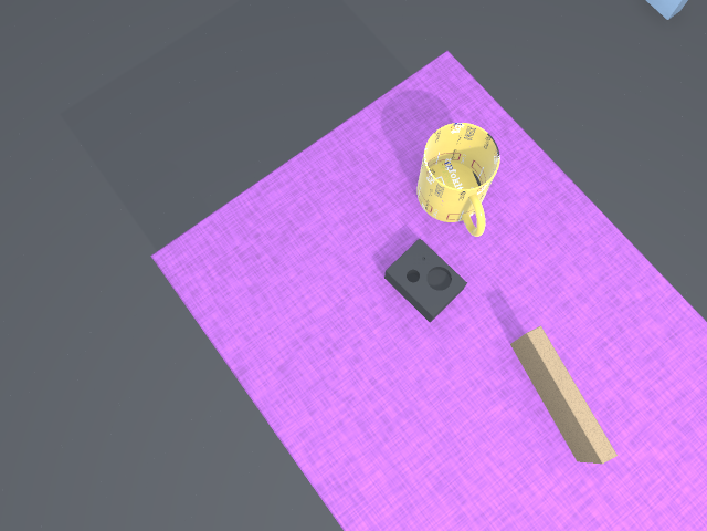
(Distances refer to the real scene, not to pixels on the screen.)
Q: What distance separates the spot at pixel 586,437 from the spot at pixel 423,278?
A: 0.249m.
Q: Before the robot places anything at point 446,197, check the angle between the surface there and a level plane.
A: 90 deg.
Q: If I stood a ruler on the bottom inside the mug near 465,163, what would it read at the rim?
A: 0.099m.
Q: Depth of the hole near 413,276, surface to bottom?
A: 0.019m.
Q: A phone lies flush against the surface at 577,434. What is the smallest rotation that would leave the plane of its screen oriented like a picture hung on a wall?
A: 0 deg.
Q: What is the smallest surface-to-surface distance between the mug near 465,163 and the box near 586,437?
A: 0.128m.
